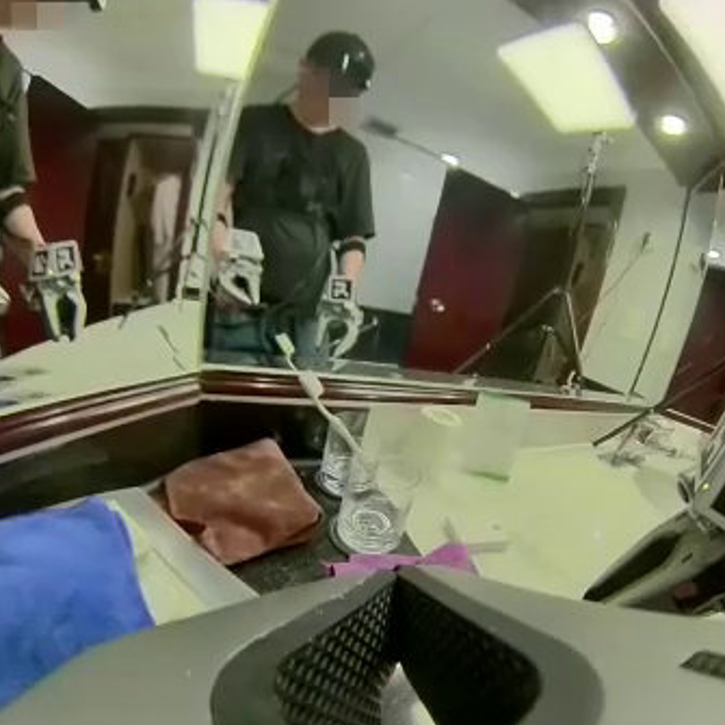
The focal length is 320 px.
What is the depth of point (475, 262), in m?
1.979
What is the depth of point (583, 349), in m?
1.598
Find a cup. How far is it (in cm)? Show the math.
Location: (371, 498)
Opposite edges: (342, 497), (407, 513)
Span in the image = sqrt((407 - 342)**2 + (513 - 497)**2) = 67 px
True span ~ 7.4 cm
Distance from the camera = focal length * true span / span in the image = 320 * 7.4 / 67 = 35.3 cm
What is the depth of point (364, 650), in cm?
8.0
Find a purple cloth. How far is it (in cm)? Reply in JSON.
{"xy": [453, 557], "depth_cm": 30.2}
